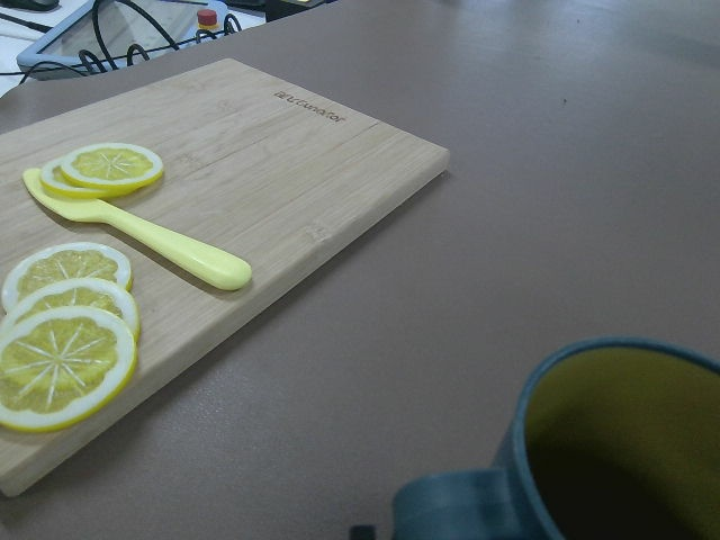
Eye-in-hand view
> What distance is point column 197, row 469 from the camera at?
Estimated at 21.0 centimeters.
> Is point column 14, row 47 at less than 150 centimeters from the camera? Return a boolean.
True
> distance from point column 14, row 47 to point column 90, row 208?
About 62.9 centimeters.
